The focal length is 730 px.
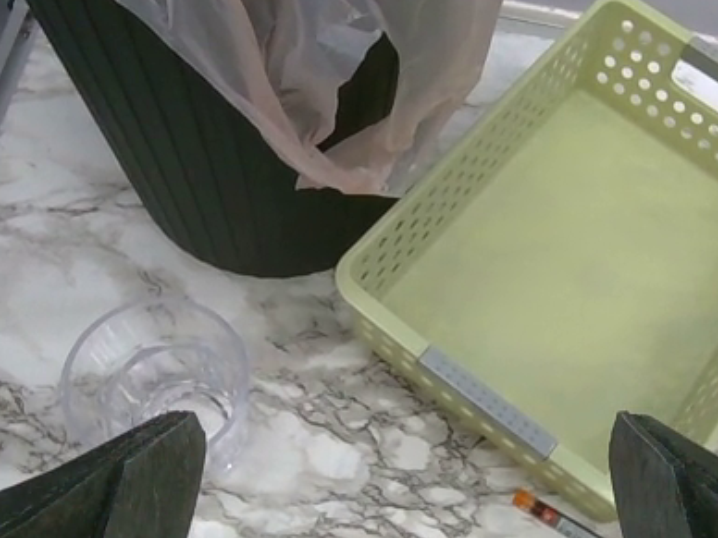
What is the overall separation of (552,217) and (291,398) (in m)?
0.217

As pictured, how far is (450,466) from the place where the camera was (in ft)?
1.361

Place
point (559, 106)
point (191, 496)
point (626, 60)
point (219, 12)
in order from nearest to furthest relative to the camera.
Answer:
1. point (191, 496)
2. point (219, 12)
3. point (626, 60)
4. point (559, 106)

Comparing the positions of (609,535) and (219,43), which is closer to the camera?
(219,43)

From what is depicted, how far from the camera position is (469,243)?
484mm

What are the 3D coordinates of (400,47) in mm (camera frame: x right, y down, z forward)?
(15, -78, 265)

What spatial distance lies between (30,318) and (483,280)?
0.913 feet

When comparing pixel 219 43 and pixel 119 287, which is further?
pixel 119 287

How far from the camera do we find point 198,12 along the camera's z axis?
232mm

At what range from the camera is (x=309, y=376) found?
44.0 centimetres

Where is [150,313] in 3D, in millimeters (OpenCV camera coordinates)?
(-125, 28, 456)

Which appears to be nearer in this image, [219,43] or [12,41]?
[219,43]

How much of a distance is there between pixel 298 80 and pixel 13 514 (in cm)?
19.4

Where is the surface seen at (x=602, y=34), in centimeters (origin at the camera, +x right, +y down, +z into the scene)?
(16.9, -16.2, 50.2)

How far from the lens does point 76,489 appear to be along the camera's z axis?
0.332ft

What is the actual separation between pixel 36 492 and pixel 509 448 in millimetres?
334

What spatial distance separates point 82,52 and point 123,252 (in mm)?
180

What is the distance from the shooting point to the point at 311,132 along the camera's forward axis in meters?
0.301

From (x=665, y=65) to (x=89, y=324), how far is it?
41.0 cm

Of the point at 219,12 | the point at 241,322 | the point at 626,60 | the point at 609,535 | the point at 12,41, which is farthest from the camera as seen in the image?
the point at 12,41

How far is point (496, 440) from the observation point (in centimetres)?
40.3

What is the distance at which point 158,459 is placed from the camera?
4.96 inches

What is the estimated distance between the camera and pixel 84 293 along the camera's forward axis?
461 millimetres
